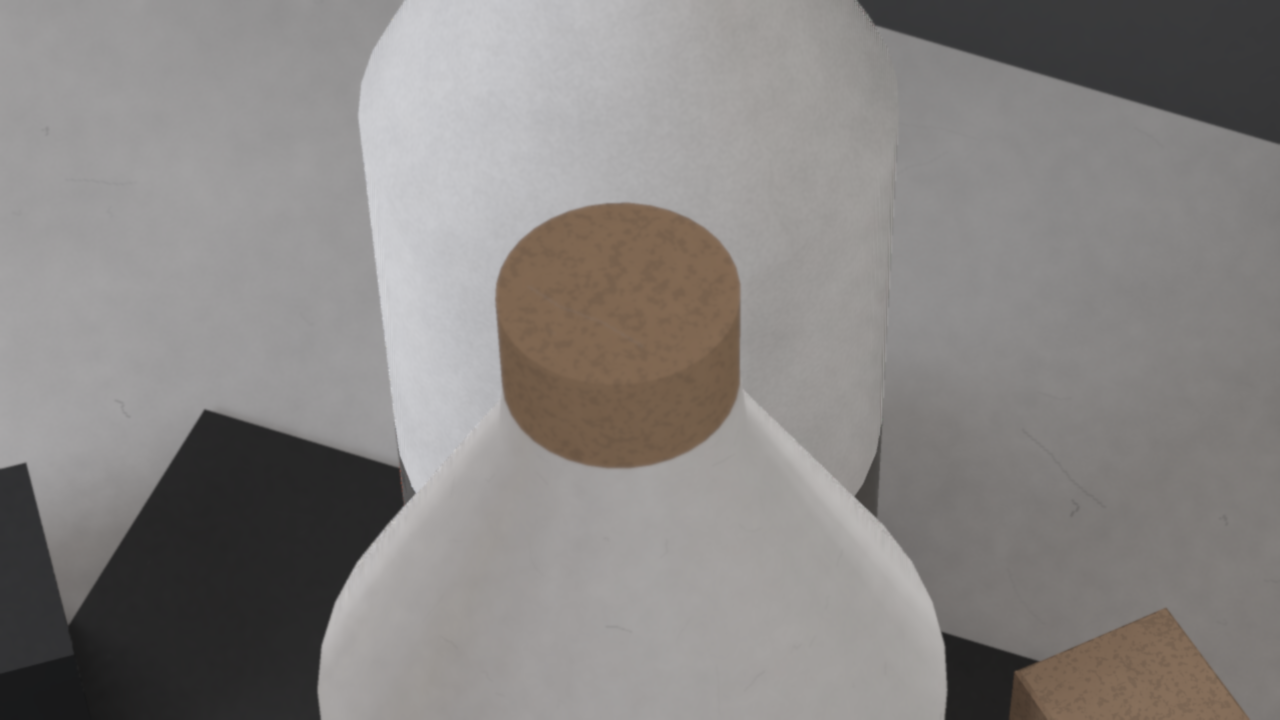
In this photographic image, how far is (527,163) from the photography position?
1.643 feet

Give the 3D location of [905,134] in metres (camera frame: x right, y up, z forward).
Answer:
(0.069, 0.059, 0.858)

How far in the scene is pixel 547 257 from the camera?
15.91 inches

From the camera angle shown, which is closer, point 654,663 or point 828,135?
point 654,663

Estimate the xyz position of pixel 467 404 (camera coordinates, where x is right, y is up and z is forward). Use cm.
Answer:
(-2.8, -0.7, 53.9)

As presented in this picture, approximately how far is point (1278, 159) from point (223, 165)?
0.274 m

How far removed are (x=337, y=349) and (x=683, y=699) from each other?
15.95 inches

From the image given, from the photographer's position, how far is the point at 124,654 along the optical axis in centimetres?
75.0

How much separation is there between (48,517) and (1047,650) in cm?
23.8

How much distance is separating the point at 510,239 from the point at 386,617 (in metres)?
0.085

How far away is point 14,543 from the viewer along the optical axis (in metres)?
0.702

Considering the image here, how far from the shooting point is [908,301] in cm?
82.0

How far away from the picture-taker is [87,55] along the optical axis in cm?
88.4

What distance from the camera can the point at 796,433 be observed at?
545 mm

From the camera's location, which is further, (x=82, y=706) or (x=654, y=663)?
(x=82, y=706)

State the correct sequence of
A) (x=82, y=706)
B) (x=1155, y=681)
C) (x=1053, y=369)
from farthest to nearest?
(x=1053, y=369)
(x=82, y=706)
(x=1155, y=681)

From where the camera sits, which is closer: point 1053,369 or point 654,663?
point 654,663

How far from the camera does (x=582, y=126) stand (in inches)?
19.53

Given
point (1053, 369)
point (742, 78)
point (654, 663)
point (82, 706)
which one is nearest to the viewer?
point (654, 663)

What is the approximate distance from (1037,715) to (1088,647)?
0.018 metres

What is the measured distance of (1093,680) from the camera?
644mm

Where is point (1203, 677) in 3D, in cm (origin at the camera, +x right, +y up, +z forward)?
(11.1, -6.2, 64.4)
